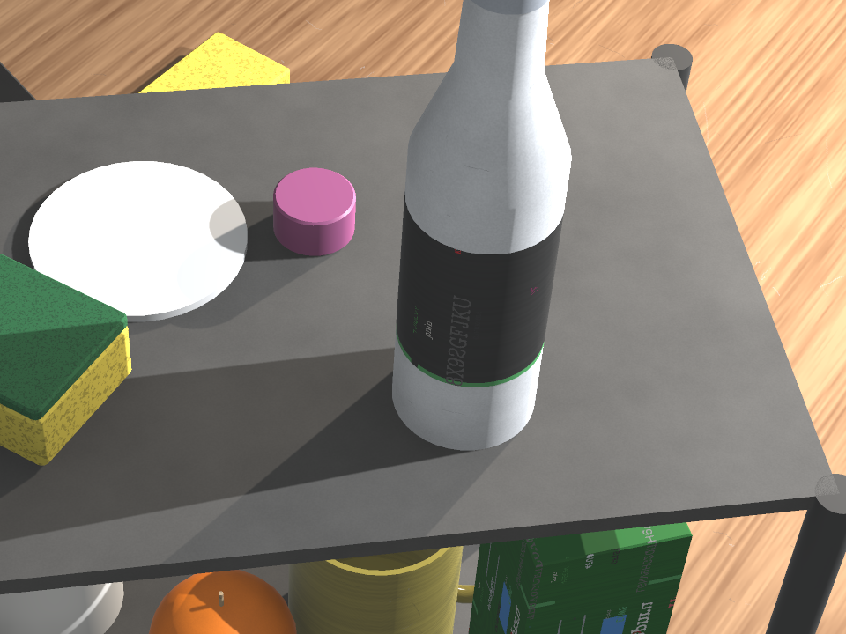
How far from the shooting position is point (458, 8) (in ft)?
4.793

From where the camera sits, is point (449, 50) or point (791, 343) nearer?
point (791, 343)

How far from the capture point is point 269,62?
1.367 metres

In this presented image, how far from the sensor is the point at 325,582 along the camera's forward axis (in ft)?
3.216

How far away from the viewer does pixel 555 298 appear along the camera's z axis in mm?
849

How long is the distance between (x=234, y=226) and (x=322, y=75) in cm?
55.5

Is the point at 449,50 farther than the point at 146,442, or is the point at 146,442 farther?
the point at 449,50

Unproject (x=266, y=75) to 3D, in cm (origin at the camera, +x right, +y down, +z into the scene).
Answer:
(-11.0, -17.0, 135.8)

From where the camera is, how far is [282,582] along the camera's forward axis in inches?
43.04

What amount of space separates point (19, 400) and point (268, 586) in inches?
11.86

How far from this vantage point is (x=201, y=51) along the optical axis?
4.499 feet

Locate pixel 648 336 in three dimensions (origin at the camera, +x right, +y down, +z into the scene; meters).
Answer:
(0.097, 0.009, 0.837)

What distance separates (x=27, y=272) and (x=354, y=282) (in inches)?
5.64

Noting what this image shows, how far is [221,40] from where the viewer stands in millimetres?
1381

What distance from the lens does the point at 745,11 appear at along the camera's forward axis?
4.845 ft

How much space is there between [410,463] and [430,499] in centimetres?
2.0

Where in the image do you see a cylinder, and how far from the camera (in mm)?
(314,211), 847 mm

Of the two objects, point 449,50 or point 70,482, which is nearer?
point 70,482
